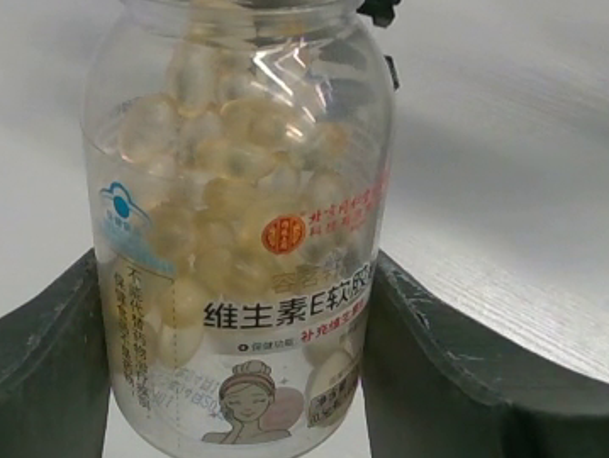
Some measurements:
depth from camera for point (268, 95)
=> Approximately 88 mm.
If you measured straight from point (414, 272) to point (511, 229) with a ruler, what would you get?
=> Around 71 mm.
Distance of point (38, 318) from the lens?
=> I'd estimate 99 mm.
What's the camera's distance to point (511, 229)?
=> Roughly 453 mm.
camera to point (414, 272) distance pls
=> That's 444 mm.
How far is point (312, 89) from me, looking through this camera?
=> 90 mm.
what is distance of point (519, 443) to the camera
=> It's roughly 60 mm from the lens.
